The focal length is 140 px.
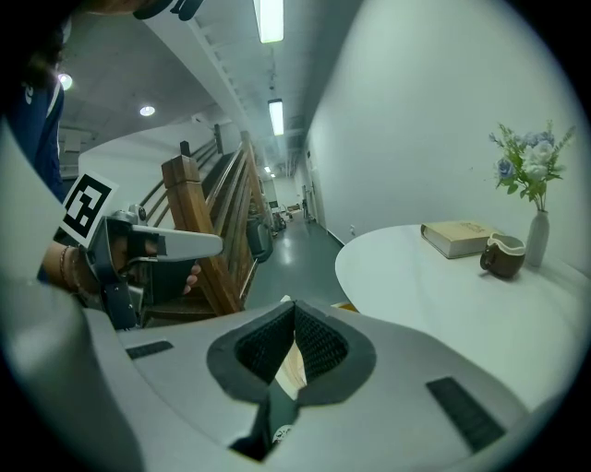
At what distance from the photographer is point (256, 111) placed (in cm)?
188.4

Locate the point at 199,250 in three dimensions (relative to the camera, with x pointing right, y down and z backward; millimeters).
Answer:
(-101, 17, -128)

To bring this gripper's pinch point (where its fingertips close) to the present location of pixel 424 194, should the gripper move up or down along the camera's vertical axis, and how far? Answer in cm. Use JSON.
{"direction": "up", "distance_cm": 25.2}

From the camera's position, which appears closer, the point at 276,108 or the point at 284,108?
the point at 276,108

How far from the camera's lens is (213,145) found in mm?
3324

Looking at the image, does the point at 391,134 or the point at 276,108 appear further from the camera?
the point at 276,108

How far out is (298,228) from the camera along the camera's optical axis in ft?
11.657

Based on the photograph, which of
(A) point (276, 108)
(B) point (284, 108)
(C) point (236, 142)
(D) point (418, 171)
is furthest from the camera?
(C) point (236, 142)

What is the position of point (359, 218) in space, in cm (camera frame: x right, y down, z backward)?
(63.1, -15.5, -131.9)

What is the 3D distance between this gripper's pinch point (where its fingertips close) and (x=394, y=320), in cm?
17.5

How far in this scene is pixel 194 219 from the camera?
640 mm

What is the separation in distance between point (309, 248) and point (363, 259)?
1928 millimetres

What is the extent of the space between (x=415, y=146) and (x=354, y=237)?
3.806 ft

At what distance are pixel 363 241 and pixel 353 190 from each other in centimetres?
104.4

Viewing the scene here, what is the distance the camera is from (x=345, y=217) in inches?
65.56

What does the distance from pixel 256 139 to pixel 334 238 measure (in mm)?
2663

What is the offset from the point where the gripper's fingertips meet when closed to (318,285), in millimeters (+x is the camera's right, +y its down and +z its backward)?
(228, 473, -1268)

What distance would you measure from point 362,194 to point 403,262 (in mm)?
1038

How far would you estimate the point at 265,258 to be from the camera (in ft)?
6.874

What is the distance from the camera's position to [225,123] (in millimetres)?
3424

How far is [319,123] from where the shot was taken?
1705mm

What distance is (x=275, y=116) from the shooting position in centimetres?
173.9

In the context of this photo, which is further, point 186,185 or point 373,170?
point 373,170

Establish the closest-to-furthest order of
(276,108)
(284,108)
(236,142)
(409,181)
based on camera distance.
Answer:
(409,181) < (276,108) < (284,108) < (236,142)

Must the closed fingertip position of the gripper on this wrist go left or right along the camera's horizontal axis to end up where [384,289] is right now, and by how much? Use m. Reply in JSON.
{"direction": "right", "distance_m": 0.169}

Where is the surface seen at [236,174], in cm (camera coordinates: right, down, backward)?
(-72.2, -72.4, -153.5)

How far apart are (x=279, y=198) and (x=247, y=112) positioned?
275.0cm
